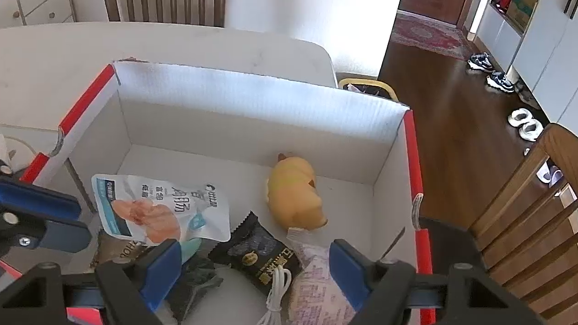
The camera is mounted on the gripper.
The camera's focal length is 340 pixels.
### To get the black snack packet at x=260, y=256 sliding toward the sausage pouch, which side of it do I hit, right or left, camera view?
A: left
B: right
B

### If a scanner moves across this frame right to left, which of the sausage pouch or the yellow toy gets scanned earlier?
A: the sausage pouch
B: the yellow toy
B

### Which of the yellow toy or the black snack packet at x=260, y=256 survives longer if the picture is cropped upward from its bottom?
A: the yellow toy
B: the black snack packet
A

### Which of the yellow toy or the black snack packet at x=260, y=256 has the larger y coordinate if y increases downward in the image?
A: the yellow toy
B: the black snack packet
B

